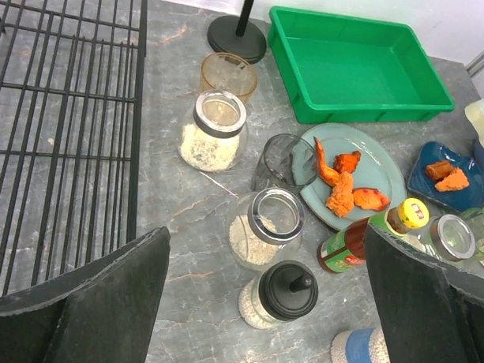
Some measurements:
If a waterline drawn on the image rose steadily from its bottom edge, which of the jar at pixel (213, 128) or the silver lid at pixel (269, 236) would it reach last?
the jar
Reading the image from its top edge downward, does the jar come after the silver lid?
no
